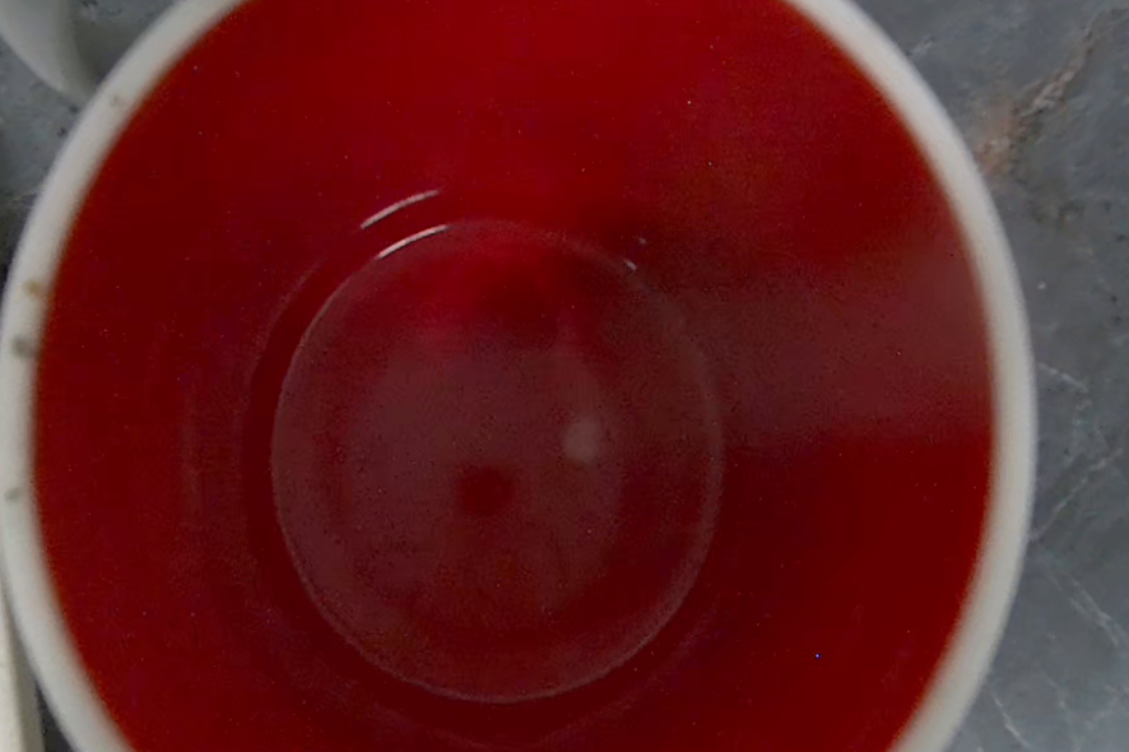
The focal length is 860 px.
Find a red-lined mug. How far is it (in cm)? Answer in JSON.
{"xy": [514, 390], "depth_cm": 13.7}
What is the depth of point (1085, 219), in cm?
16.0
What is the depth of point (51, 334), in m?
0.069
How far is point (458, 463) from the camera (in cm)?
13.6
